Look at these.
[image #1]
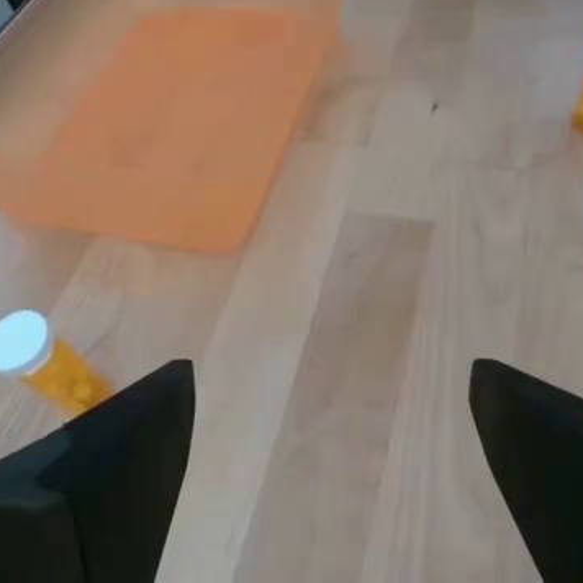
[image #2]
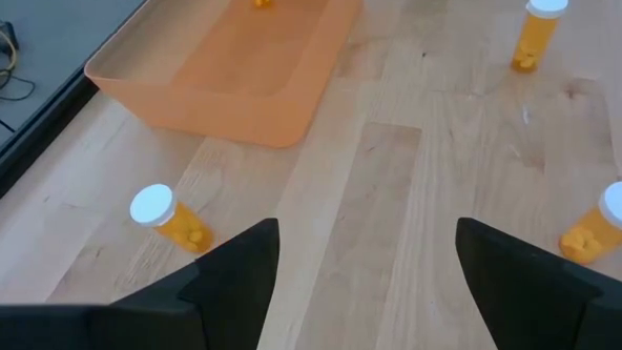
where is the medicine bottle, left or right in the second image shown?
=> Right.
